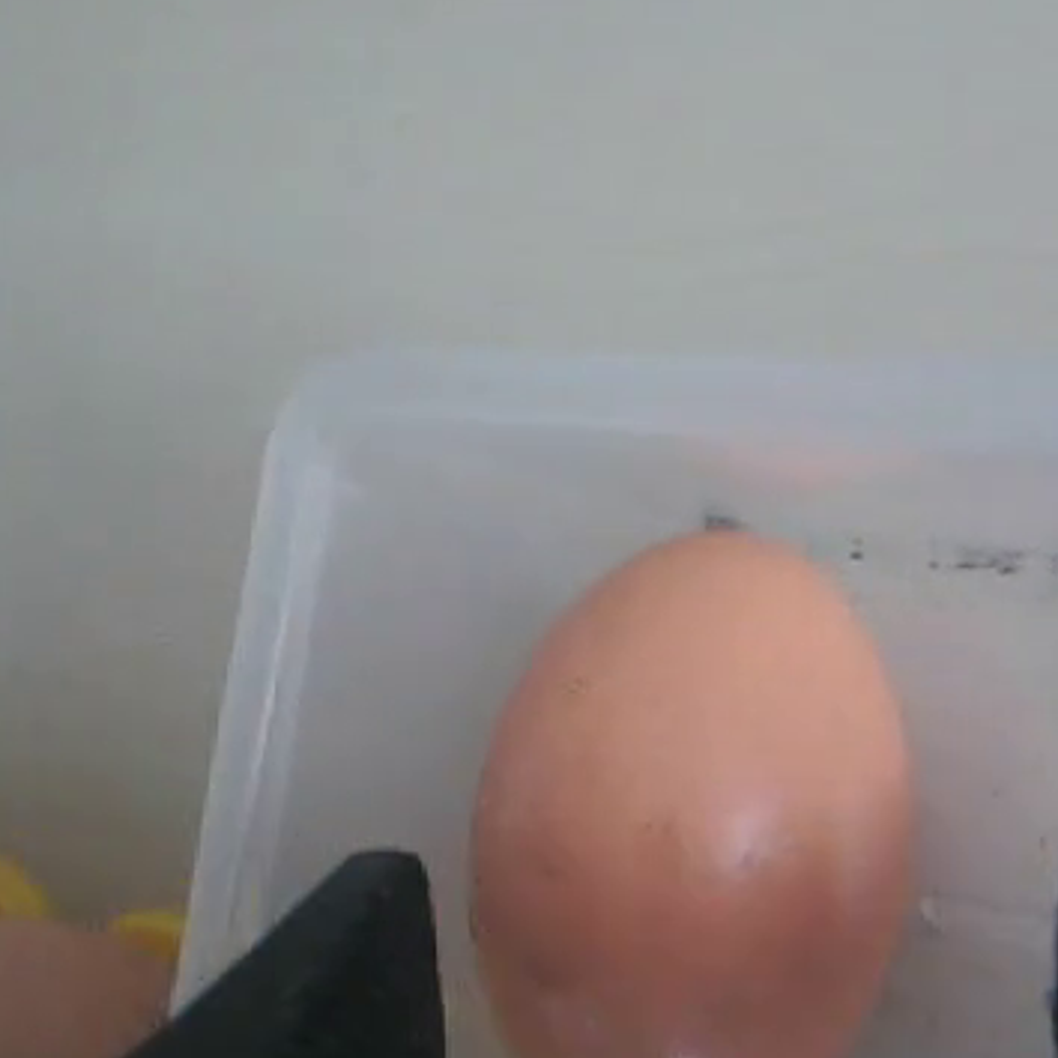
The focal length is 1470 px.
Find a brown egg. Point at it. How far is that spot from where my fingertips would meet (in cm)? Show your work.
Where the fingertips would meet: pixel (743, 950), depth ≈ 12.0 cm
Brown egg: pixel (691, 880), depth ≈ 12.9 cm
Forward = object depth - fingertip depth = 12.9 - 12.0 = 0.9 cm
Right of the fingertips ≈ -0.4 cm
Down from the fingertips ≈ -0.4 cm
Straight-line distance = sqrt(forward^2 + right^2 + down^2) = sqrt(0.9^2 + (-0.4)^2 + (-0.4)^2) = 1.1 cm
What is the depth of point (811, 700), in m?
0.138
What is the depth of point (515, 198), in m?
0.214
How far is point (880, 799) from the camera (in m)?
0.137
